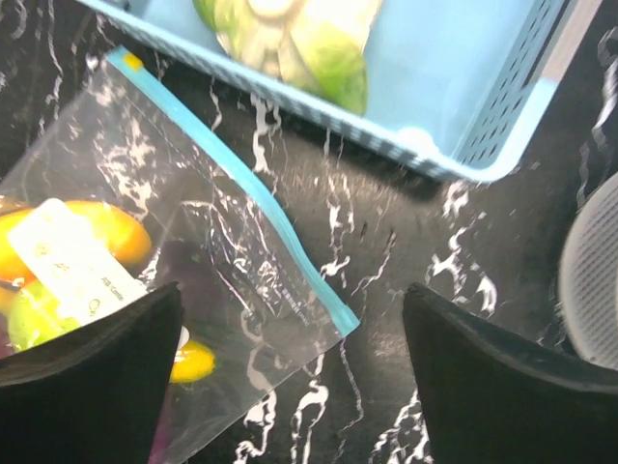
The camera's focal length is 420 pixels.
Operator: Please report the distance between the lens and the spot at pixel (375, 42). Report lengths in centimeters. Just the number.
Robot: 31.4
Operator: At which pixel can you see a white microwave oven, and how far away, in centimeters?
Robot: not in this picture
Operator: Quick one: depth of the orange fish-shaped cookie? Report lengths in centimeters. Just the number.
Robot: not in view
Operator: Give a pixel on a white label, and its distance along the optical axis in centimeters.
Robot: (71, 262), 24.7 centimetres
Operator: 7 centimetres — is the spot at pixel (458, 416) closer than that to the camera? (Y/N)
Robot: N
